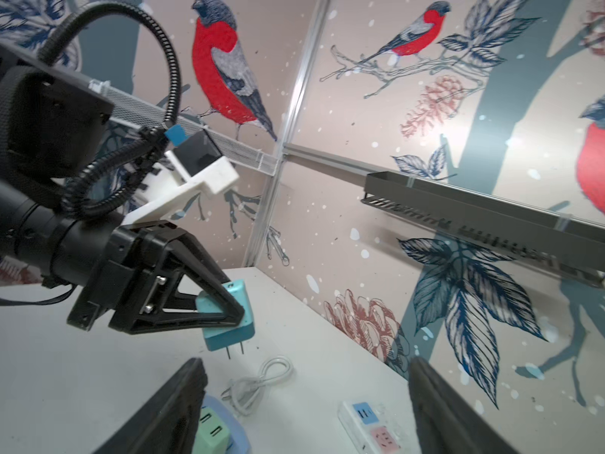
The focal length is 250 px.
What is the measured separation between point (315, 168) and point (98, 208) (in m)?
0.709

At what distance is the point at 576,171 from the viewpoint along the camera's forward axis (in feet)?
1.565

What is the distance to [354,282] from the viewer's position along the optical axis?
2.423 ft

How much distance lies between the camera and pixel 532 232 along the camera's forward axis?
38.3 centimetres

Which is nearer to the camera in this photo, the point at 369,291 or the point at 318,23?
the point at 369,291

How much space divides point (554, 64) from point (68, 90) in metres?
0.782

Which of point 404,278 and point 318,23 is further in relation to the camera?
point 318,23

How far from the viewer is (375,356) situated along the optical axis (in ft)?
2.225

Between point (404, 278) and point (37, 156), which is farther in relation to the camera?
point (404, 278)

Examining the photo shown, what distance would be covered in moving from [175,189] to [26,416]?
1.061 feet

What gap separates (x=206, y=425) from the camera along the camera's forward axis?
26.8 centimetres

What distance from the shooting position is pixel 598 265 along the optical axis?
0.344 meters

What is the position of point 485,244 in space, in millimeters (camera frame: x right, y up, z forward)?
(316, -29, 436)

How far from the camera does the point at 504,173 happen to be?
545 mm

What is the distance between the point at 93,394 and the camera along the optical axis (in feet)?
1.109

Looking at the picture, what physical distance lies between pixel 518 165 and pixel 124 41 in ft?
2.821

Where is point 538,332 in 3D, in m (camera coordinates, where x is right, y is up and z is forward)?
(0.465, -0.194, 0.497)
